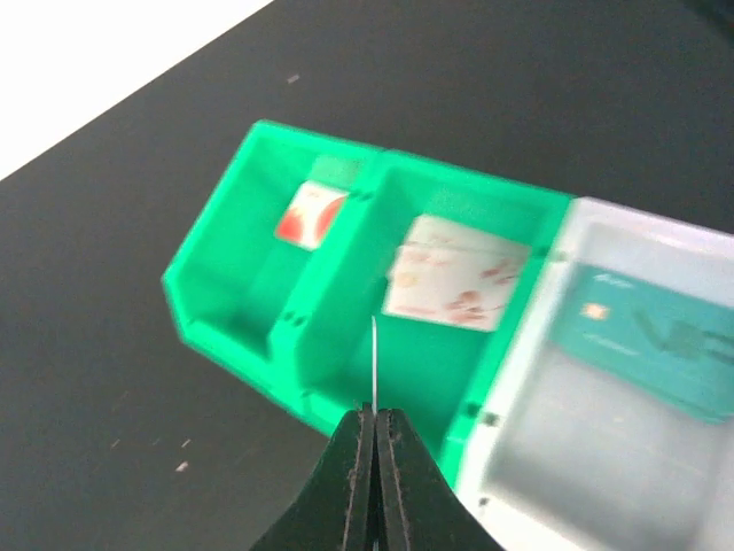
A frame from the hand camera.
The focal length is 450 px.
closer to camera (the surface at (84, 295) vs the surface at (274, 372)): the surface at (274, 372)
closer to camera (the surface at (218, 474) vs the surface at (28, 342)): the surface at (218, 474)
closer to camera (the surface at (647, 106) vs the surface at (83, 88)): the surface at (647, 106)
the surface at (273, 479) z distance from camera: 33 centimetres
